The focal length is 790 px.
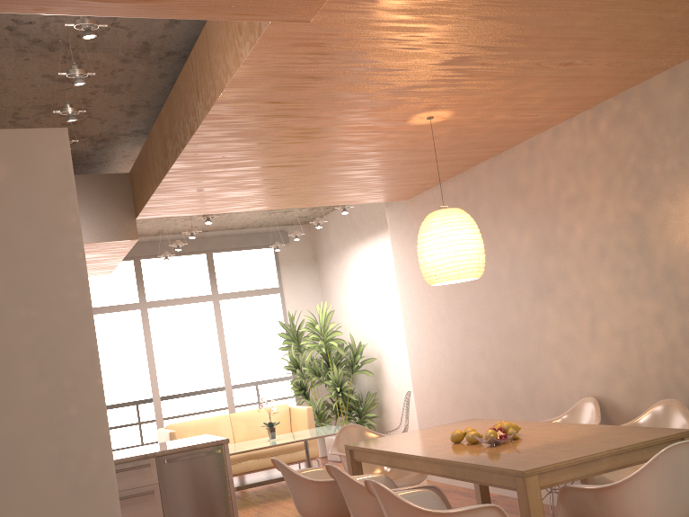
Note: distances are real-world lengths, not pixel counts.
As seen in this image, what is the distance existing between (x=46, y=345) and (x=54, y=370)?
8cm

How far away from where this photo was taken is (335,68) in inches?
154

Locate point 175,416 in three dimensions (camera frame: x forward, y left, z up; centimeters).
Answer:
(1095, 235, -220)

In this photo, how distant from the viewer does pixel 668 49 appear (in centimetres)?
434

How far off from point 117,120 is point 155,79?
867 mm

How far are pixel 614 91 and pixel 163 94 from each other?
9.97 ft

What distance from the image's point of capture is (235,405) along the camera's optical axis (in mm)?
11302

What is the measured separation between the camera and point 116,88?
545 centimetres

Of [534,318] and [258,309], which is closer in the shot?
[534,318]

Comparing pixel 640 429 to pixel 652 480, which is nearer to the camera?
pixel 652 480

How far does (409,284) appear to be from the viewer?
7.91 metres

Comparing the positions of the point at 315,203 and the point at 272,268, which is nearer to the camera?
the point at 315,203

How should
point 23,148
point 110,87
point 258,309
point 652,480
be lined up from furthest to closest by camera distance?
point 258,309, point 110,87, point 652,480, point 23,148

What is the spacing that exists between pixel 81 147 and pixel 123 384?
16.2 feet

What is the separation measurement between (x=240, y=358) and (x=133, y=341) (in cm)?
152

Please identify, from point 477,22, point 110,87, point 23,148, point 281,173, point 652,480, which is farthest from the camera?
point 281,173

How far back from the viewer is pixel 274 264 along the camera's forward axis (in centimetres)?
1186

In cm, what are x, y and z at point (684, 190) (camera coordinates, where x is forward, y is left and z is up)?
(464, -200, 40)

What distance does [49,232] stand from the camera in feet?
8.17

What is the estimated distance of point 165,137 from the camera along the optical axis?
5338 mm

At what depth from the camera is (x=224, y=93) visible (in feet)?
13.2

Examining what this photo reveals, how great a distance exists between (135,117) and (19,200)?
376 centimetres

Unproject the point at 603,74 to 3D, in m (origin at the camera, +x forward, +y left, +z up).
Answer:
(4.61, -1.49, 1.05)
